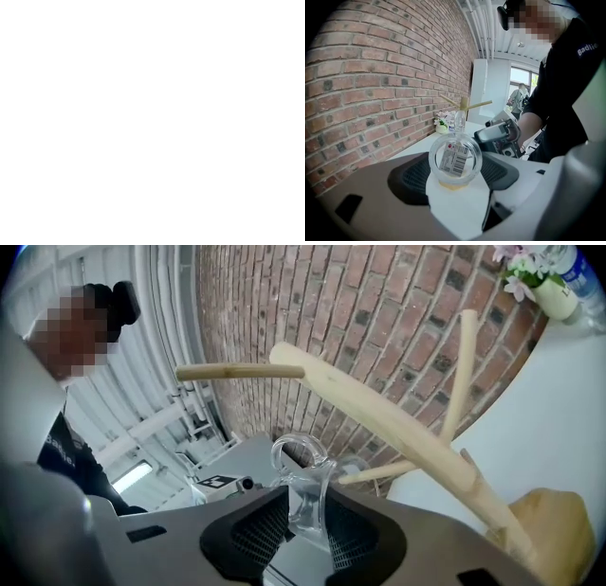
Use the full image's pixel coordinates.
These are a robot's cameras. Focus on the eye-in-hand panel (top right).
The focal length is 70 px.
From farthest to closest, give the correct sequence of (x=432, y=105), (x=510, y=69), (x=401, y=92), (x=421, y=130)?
(x=510, y=69) → (x=432, y=105) → (x=421, y=130) → (x=401, y=92)

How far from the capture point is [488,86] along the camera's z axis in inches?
88.79

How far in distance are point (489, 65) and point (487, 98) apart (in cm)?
121.0

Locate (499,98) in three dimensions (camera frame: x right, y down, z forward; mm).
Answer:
(1550, -750, 2248)

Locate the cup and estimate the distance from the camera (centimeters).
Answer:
[456,160], 7.9 centimeters

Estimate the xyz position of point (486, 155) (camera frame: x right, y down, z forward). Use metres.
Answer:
(0.037, 0.043, 0.076)

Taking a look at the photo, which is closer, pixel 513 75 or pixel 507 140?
pixel 507 140

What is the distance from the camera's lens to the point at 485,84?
1.391 meters

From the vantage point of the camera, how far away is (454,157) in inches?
3.12

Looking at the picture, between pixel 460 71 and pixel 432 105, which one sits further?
pixel 460 71

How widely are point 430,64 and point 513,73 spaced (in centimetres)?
316.2

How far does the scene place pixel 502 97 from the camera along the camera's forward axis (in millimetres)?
2208

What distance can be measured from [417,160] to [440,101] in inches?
25.41

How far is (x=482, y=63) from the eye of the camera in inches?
46.34

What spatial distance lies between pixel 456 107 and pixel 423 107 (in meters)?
0.622

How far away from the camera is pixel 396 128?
0.326 meters

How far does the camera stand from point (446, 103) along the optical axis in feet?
2.566

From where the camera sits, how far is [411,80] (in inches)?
13.74
